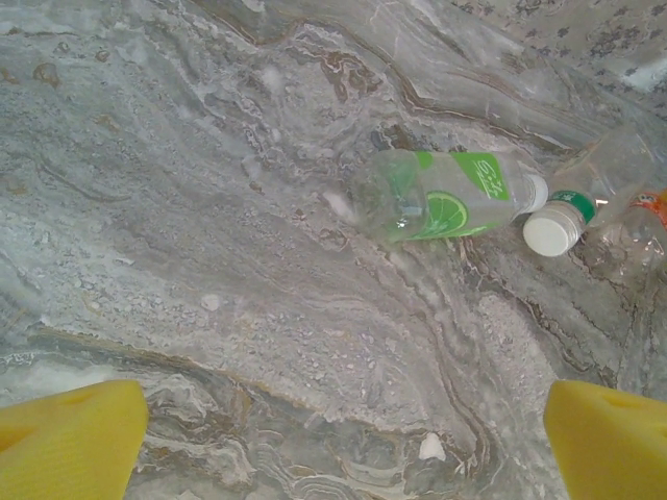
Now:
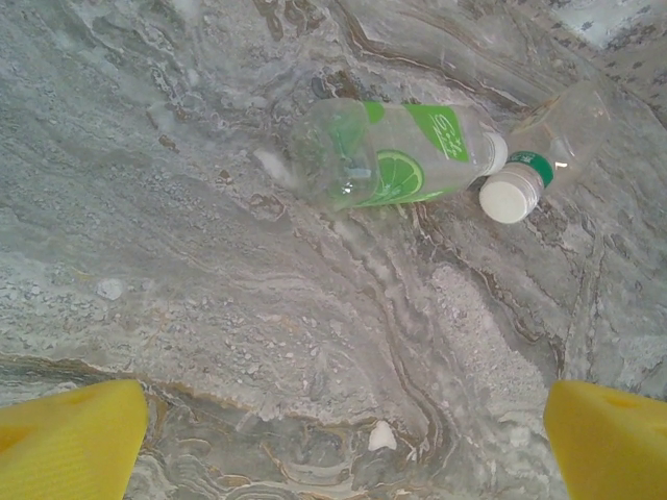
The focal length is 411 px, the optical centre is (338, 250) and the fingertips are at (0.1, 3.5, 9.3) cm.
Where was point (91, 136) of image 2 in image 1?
[200, 183]
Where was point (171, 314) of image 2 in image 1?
[255, 324]
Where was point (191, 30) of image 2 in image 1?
[275, 99]
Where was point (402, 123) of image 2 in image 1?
[449, 168]
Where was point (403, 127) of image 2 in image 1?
[450, 172]
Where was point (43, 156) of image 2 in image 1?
[167, 199]
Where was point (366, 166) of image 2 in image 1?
[417, 204]
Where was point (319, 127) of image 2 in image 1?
[377, 173]
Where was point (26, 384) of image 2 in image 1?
[149, 373]
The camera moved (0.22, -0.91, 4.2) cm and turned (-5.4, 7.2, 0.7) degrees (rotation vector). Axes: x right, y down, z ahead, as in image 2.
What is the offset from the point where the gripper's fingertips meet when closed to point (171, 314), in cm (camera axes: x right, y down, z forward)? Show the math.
In image 1: (255, 324)
Lens distortion: small
Without the rotation = (255, 324) rotated by (5.4, -7.2, -0.7) degrees = (202, 288)
Parallax in x = 202 - 171 = 31 px
Pixels from centre = 202 - 338 = -136 px
Depth = (focal length * move right - pixels from centre * move ahead) / parallax = (411 * 0.22 - (-136) * 4.2) / 31 = (90.42 - (-571.2)) / 31 = 661.62 / 31 = 21.3 cm
Right of the camera = (x - centre x) * depth / focal length = (171 - 338) * 21.3 / 411 = -8.7 cm
Down from the camera = (y - centre y) * depth / focal length = (314 - 250) * 21.3 / 411 = 3.3 cm
From the fingertips = (right, down, depth) - fingertips = (-8.7, 3.3, 21.3) - (0.1, 3.5, 9.3) = (-8.8, -0.2, 12.0) cm
If I closed now, would that point be between the fingertips? no
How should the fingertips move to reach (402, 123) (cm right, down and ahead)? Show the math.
In image 1: (449, 168)
Lens distortion: small
Without the rotation = (449, 168) rotated by (5.4, -7.2, -0.7) degrees = (396, 128)
Parallax in x = 396 - 402 = -6 px, too small to triangulate
Estimated depth ≈ 23.1 cm
Right of the camera = (x - centre x) * depth / focal length = (402 - 338) * 23.1 / 411 = 3.6 cm
Down from the camera = (y - centre y) * depth / focal length = (123 - 250) * 23.1 / 411 = -7.1 cm
From the fingertips = (right, down, depth) - fingertips = (3.6, -7.1, 23.1) - (0.1, 3.5, 9.3) = (3.5, -10.6, 13.8) cm
If I closed now, would that point be between the fingertips? no
